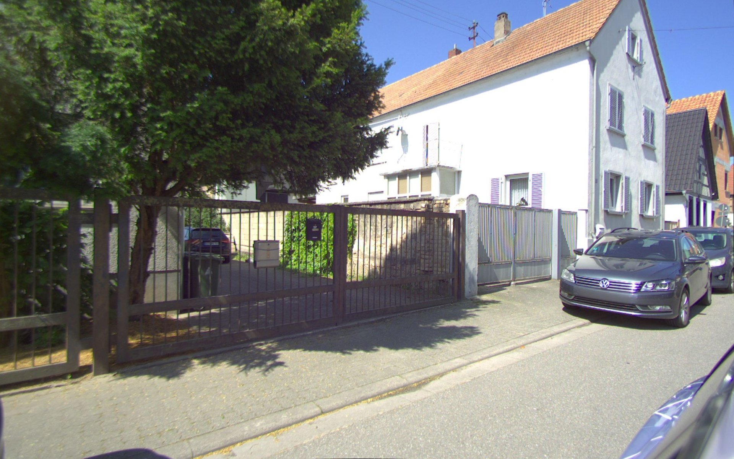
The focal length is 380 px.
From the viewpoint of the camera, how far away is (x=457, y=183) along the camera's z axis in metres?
15.0

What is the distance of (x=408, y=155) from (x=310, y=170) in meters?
13.1

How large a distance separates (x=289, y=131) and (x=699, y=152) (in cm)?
2296

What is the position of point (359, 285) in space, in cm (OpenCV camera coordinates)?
(-6, 138, 905)

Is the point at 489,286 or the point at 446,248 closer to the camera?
the point at 446,248

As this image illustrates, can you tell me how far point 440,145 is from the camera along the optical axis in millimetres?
15807

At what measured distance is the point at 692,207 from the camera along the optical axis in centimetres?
1878

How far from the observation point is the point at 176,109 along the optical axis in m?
3.39

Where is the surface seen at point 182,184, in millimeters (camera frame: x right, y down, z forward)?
(-2652, -574, 5608)

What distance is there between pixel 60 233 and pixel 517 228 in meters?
8.80

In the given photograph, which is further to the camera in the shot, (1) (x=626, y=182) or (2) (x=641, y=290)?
(1) (x=626, y=182)

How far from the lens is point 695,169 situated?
18414 millimetres

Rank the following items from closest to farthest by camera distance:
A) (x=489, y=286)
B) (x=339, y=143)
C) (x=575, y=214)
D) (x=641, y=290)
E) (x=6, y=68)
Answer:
1. (x=6, y=68)
2. (x=339, y=143)
3. (x=641, y=290)
4. (x=489, y=286)
5. (x=575, y=214)

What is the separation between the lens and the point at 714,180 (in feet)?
72.9

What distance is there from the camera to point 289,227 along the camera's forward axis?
12768 mm

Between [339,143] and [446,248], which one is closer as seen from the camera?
[339,143]

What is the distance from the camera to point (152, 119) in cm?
344

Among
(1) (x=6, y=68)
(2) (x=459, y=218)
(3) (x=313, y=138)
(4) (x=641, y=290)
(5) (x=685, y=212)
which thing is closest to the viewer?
(1) (x=6, y=68)

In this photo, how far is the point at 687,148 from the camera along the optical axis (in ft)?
63.4

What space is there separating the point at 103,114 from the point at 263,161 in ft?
5.18

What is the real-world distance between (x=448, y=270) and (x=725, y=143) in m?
30.1

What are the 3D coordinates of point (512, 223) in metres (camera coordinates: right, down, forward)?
(3.65, -0.03, 9.17)

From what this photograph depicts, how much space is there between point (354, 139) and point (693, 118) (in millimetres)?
23941
